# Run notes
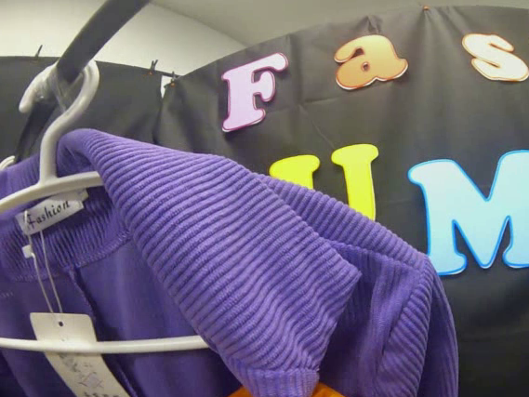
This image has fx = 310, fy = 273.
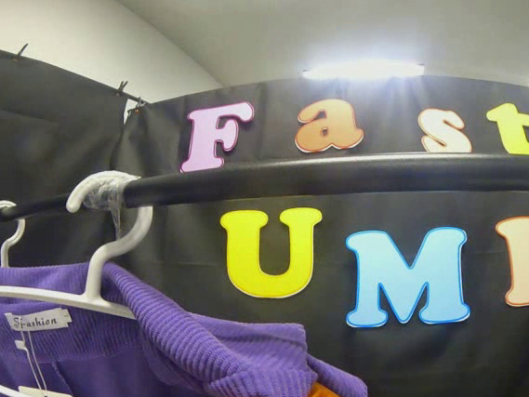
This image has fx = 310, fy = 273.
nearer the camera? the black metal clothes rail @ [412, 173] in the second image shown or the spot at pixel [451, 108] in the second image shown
The black metal clothes rail @ [412, 173] in the second image shown

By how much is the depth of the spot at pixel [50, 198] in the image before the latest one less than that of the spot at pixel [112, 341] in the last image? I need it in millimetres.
21 mm

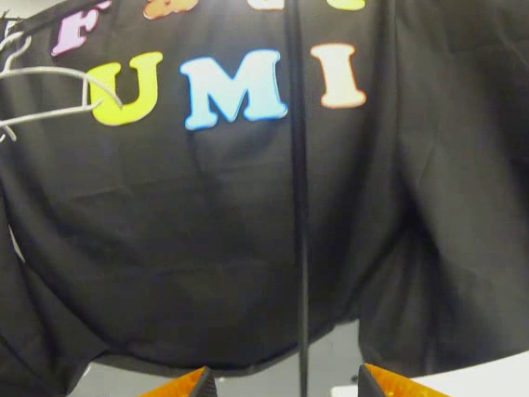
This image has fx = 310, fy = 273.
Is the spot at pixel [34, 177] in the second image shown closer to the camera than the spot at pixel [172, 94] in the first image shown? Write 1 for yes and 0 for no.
1

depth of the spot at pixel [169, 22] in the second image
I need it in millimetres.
1960 mm

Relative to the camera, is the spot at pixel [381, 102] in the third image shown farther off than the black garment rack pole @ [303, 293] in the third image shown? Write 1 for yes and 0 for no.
1

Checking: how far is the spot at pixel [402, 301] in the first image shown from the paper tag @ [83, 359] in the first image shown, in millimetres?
167 mm

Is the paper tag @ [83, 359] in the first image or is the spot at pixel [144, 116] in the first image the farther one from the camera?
The spot at pixel [144, 116] in the first image

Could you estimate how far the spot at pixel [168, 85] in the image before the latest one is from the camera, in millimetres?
2039 mm

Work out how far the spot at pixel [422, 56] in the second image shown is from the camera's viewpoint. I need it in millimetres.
2326 mm

